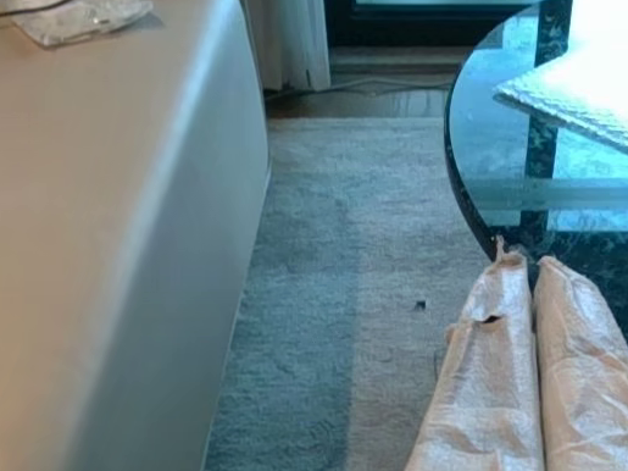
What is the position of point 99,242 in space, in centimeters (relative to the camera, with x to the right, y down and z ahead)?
(-15.6, 0.8, 62.9)

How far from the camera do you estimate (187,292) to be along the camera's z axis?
731mm

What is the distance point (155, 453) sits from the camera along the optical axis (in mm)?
610

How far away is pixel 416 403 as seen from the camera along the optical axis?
1.031m

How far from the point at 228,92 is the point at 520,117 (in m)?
0.358

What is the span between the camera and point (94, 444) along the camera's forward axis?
0.525 meters

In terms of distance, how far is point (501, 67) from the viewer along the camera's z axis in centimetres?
81.0

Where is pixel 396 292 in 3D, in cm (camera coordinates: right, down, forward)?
(12.9, 9.0, 122.5)

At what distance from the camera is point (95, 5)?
930 millimetres

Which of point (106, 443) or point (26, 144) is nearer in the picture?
point (106, 443)

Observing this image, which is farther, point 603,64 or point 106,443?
point 603,64

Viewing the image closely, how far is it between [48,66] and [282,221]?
61.4cm

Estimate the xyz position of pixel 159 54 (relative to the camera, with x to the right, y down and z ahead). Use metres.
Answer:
(-0.153, -0.181, 0.877)

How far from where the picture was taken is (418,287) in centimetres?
123.0

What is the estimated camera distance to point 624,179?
0.628 m

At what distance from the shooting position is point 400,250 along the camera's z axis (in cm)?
131.3

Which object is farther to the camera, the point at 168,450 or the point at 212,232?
the point at 212,232

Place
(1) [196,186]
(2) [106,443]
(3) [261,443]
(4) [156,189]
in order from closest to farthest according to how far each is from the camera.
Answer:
(2) [106,443] < (4) [156,189] < (1) [196,186] < (3) [261,443]

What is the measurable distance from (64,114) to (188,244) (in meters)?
0.162

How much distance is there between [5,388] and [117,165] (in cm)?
24.2

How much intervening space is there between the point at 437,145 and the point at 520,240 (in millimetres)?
1022

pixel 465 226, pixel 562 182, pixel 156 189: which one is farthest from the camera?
pixel 465 226

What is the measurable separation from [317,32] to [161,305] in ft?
3.898
